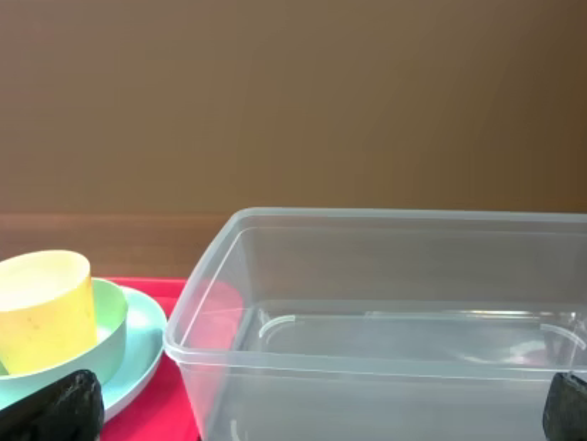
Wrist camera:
Prompt: What's the depth of point <506, 377> in this frame?
Response: About 21.7cm

Prompt: Which has the larger distance to the camera, point <331, 407> or point <522, 266>?
Response: Point <522, 266>

Prompt: farther from camera: point <232, 261> than point <153, 36>?
Response: No

Prompt: In this picture, how far from the camera is point <99, 267>?
Response: About 52.7cm

Prompt: Along the viewing direction, how far away is point <195, 23>?
Response: About 54.5cm

